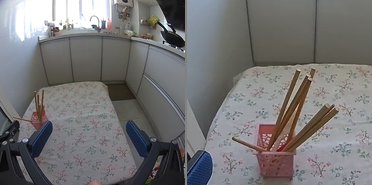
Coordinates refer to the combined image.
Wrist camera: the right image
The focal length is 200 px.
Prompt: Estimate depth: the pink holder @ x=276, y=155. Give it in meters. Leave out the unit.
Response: 0.345

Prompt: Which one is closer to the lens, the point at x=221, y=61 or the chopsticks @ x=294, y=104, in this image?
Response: chopsticks @ x=294, y=104

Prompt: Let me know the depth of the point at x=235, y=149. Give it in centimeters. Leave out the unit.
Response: 46.1

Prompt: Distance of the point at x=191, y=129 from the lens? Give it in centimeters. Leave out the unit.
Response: 40.0

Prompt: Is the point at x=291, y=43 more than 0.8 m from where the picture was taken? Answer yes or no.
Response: Yes.

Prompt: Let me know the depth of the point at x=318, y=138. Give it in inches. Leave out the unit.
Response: 19.1

